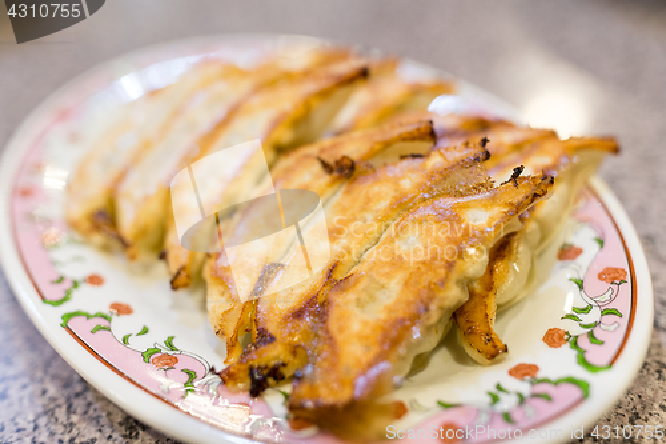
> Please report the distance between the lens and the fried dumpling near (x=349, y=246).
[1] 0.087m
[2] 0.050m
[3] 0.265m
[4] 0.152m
4
